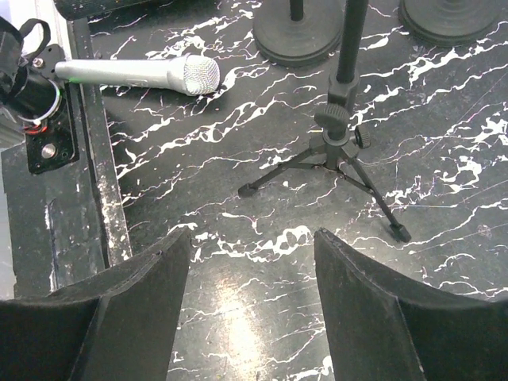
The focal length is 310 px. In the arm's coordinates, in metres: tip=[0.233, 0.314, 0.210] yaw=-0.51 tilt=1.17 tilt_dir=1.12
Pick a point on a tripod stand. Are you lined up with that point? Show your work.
Tripod stand: at (336, 143)
Going straight down, the gripper lands at: (280, 265)
Error right in the picture ≈ 0.056 m
Error up in the picture ≈ 0.094 m
Picture right, in the arm's axes = (cos(yaw), sin(yaw)) = (cos(-0.51), sin(-0.51)) = (0.873, -0.488)
Picture up, in the arm's axes = (-sin(yaw), cos(yaw)) = (0.488, 0.873)
Move = error right × picture right + error up × picture up = 0.056 × (0.873, -0.488) + 0.094 × (0.488, 0.873) = (0.095, 0.055) m
Target = tip + move = (0.233, 0.314) + (0.095, 0.055) = (0.328, 0.369) m
Distance to move = √(0.095² + 0.055²) = 0.110 m
Lined up (within 0.02 m)? 0.110 ≥ 0.02, so no
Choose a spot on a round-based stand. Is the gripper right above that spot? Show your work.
Round-based stand: at (290, 43)
Going straight down, the gripper lands at: (280, 265)
Error right in the picture ≈ 0.021 m
Error up in the picture ≈ 0.262 m
Picture right, in the arm's axes = (cos(yaw), sin(yaw)) = (cos(-0.51), sin(-0.51)) = (0.873, -0.488)
Picture up, in the arm's axes = (-sin(yaw), cos(yaw)) = (0.488, 0.873)
Move = error right × picture right + error up × picture up = 0.021 × (0.873, -0.488) + 0.262 × (0.488, 0.873) = (0.146, 0.218) m
Target = tip + move = (0.233, 0.314) + (0.146, 0.218) = (0.379, 0.532) m
Distance to move = √(0.146² + 0.218²) = 0.262 m
Lined up (within 0.02 m)? 0.262 ≥ 0.02, so no
